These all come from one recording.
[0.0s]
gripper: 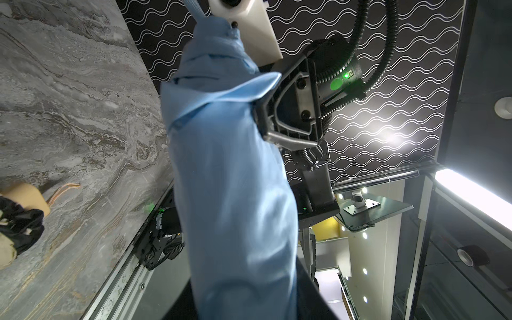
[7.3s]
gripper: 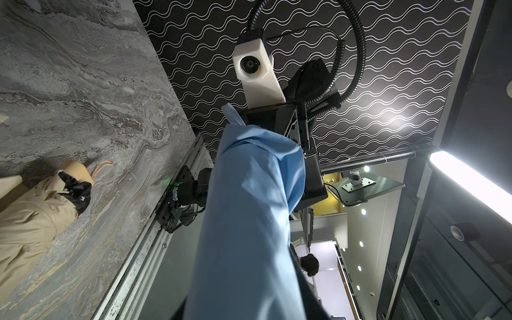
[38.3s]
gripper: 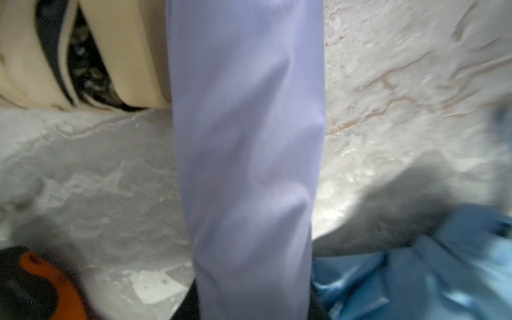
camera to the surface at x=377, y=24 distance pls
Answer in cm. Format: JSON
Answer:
{"value_cm": 10.4}
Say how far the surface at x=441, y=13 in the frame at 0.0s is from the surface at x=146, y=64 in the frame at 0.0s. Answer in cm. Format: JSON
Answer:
{"value_cm": 90.3}
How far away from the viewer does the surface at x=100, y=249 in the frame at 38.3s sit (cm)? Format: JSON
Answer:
{"value_cm": 11.5}
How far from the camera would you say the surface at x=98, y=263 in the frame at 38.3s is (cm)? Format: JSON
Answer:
{"value_cm": 11.5}
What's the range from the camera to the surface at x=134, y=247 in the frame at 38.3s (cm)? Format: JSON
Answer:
{"value_cm": 11.4}
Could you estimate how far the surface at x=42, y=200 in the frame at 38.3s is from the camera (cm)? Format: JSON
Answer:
{"value_cm": 11.9}
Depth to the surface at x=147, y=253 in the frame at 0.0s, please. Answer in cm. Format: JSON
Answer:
{"value_cm": 39.4}
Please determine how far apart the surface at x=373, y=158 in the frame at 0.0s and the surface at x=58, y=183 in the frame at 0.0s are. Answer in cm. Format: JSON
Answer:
{"value_cm": 85.8}
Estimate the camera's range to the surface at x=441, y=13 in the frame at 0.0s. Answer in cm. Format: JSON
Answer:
{"value_cm": 50.4}
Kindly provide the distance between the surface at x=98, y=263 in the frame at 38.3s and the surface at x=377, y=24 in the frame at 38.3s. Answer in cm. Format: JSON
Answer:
{"value_cm": 22.1}
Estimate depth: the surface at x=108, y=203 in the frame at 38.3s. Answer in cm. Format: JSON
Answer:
{"value_cm": 11.6}
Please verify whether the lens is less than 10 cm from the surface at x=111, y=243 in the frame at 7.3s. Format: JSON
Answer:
{"value": false}
